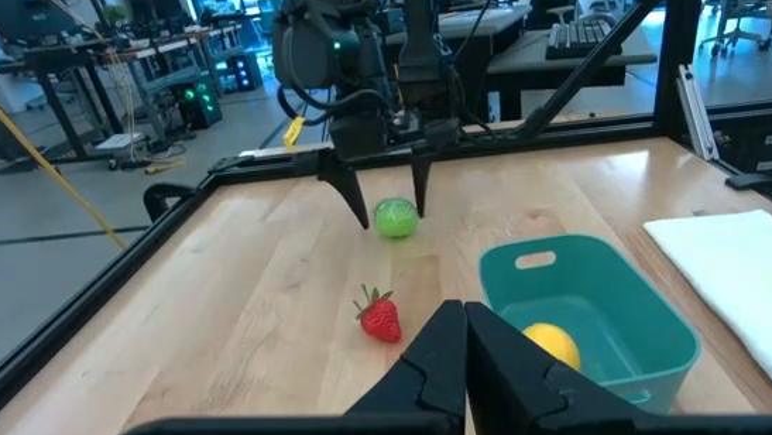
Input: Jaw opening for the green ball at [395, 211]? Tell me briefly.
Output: From the image, the width of the green ball at [395, 211] is estimated at 4.9 centimetres.
